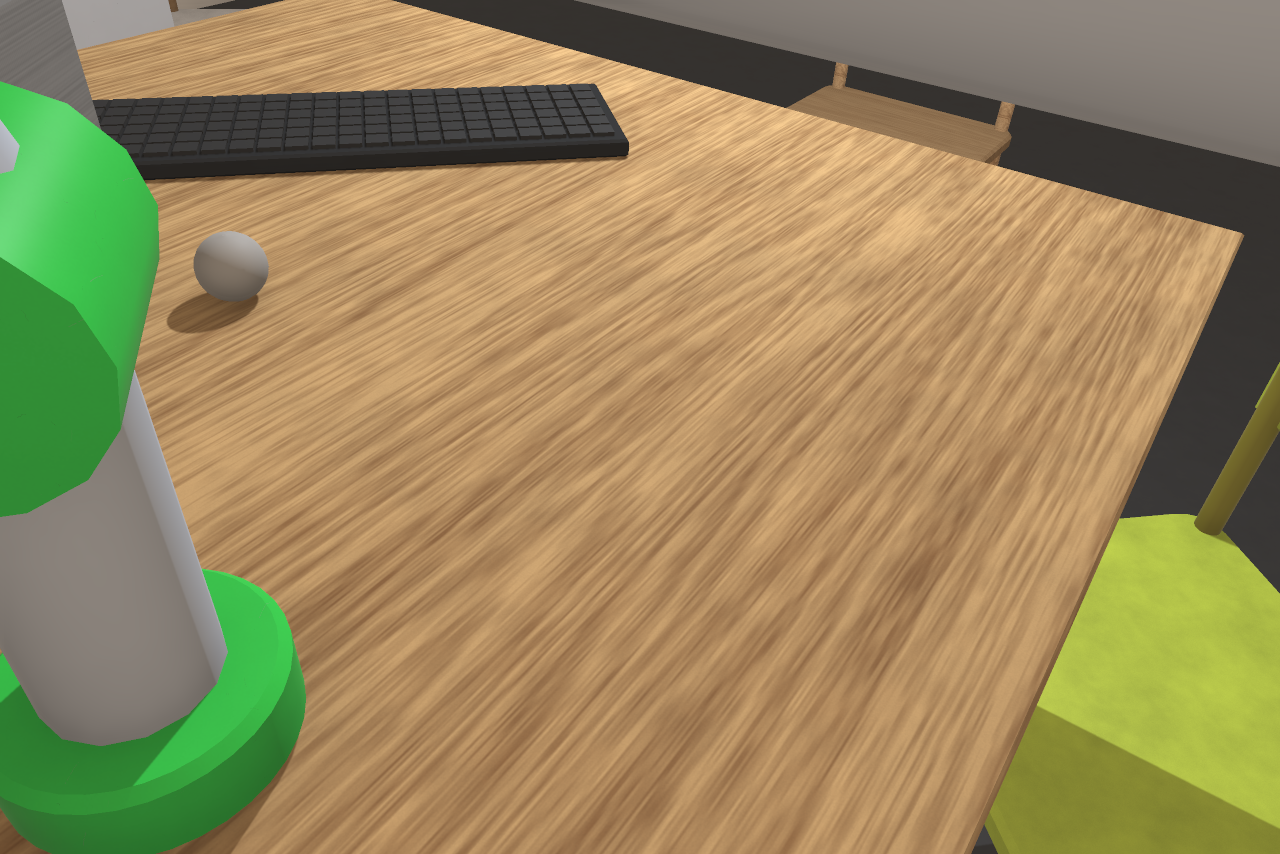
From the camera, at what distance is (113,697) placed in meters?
0.284

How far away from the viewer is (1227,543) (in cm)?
106.7

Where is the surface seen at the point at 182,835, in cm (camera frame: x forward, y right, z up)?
(30.1, -14.3, -12.7)

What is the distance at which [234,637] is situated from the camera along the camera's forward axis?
0.329m

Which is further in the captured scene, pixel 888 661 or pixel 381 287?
pixel 381 287

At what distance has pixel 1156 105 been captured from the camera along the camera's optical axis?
115 mm

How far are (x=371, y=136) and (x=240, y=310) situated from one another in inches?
8.86

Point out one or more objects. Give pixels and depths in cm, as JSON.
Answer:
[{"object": "keyboard", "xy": [360, 129], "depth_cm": 73.1}]

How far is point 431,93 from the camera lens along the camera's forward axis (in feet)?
2.617

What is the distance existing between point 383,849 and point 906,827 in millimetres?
172

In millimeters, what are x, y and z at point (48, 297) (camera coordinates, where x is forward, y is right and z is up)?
(195, -119, 26)

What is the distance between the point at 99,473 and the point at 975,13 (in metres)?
0.230

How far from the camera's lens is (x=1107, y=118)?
0.124 meters

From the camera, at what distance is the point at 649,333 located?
0.557m

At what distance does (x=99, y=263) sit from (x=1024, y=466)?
1.343ft

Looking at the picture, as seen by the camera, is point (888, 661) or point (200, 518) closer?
point (888, 661)

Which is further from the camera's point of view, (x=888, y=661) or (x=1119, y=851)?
(x=1119, y=851)

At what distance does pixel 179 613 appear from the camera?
28.8cm
